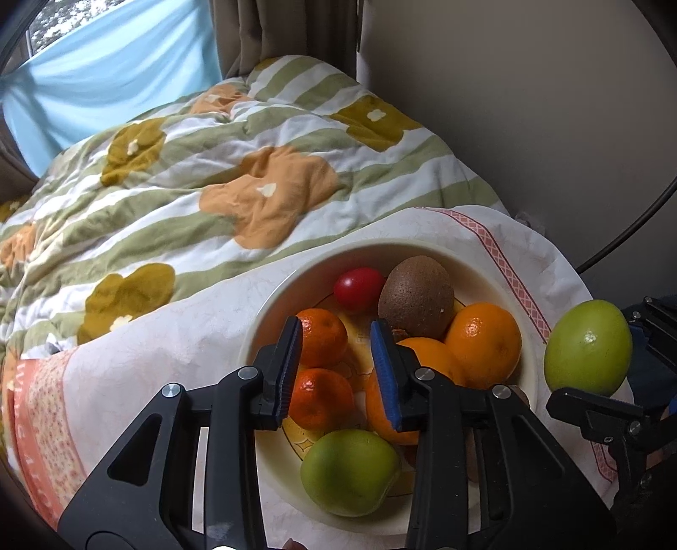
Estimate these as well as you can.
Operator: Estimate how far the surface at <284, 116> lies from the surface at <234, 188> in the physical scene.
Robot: about 23.1 cm
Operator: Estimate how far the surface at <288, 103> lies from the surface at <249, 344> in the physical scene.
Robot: about 78.7 cm
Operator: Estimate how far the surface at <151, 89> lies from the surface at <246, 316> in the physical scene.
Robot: about 124.5 cm
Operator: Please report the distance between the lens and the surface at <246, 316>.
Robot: about 18.3 cm
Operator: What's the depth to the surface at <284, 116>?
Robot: about 56.4 cm
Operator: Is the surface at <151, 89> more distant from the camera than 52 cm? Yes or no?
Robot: yes
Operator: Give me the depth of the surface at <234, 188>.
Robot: about 49.4 cm
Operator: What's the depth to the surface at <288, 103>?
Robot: about 70.3 cm
